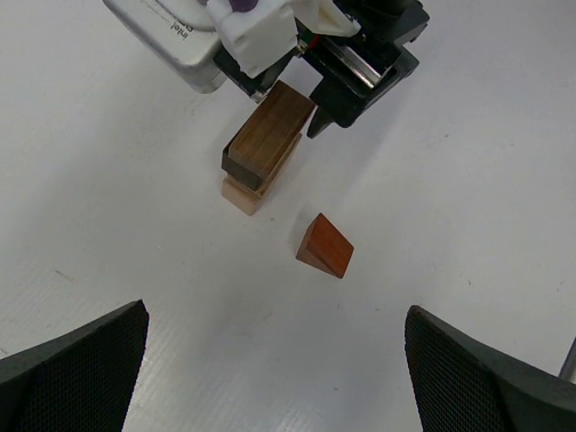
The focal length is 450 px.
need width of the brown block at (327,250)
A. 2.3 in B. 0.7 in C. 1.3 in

C

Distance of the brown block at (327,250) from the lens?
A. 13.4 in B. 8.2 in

A

